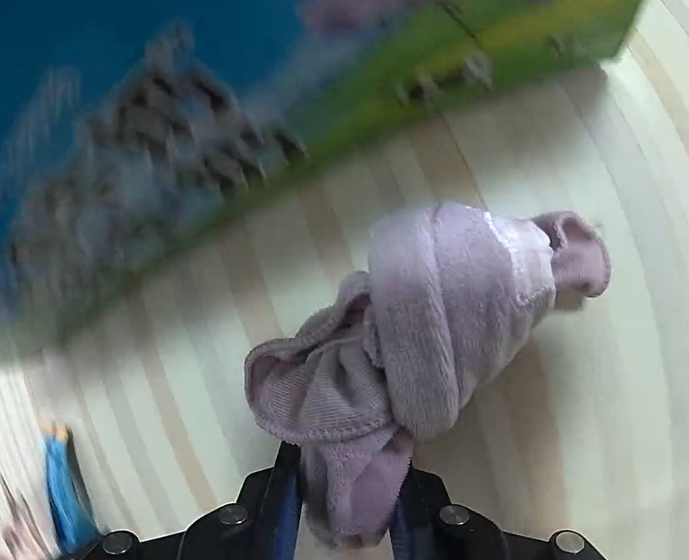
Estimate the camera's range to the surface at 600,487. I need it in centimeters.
Estimated at 9.3 cm.
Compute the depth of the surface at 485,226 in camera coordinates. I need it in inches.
Close to 3.1 in.
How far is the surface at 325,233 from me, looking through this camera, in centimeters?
It's roughly 12.5 cm from the lens.
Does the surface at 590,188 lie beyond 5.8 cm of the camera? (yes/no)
yes
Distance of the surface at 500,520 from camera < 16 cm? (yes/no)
yes
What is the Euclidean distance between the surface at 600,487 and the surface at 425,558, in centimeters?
Approximately 7.9 cm.
